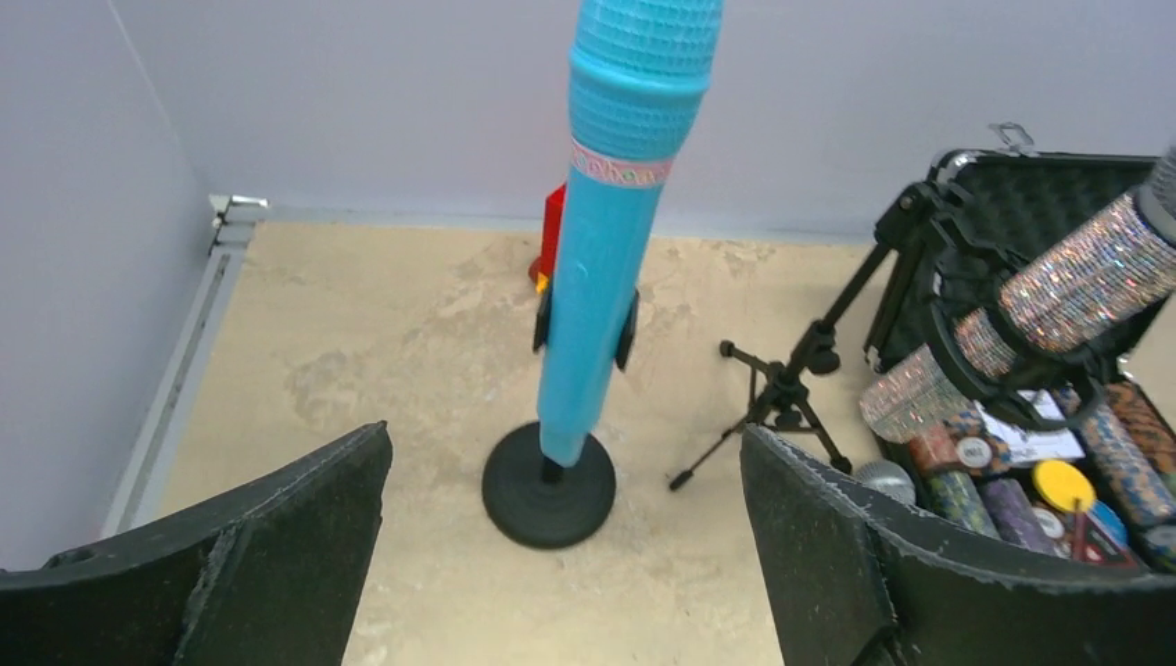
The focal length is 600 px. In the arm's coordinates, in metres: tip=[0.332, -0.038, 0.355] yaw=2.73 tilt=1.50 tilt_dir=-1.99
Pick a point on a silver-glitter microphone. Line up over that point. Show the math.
Silver-glitter microphone: pixel (1104, 274)
Spot straight below the gripper: below the picture
Error right in the picture: about 0.215 m
Error up in the picture: about 0.093 m
Picture right, in the arm's axes = (cos(yaw), sin(yaw)) = (cos(2.73), sin(2.73)) = (-0.916, 0.400)
Picture up, in the arm's axes = (-sin(yaw), cos(yaw)) = (-0.400, -0.916)
Move = error right * picture right + error up * picture up = 0.215 * (-0.916, 0.400) + 0.093 * (-0.400, -0.916) = (-0.234, 0.001) m
Target = tip + move = (0.332, -0.038) + (-0.234, 0.001) = (0.098, -0.037) m
Length of the move = sqrt((-0.234)^2 + 0.001^2) = 0.234 m
Lined up before the move (within 0.02 m)? 0.234 >= 0.02, so no
